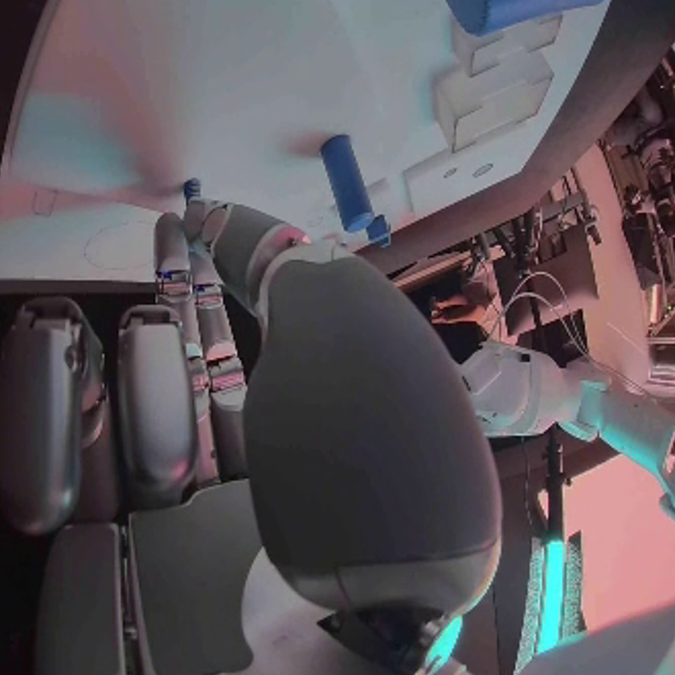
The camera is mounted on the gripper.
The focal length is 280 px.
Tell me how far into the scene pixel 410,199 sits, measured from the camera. 266 mm or so.
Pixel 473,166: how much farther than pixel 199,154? By about 123 mm.
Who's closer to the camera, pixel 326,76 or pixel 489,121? That would be pixel 326,76.
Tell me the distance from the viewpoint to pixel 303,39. Somewhere near 79 mm.
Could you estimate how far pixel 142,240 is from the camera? That's 150 mm.
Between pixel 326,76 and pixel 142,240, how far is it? Around 145 mm, point to point.
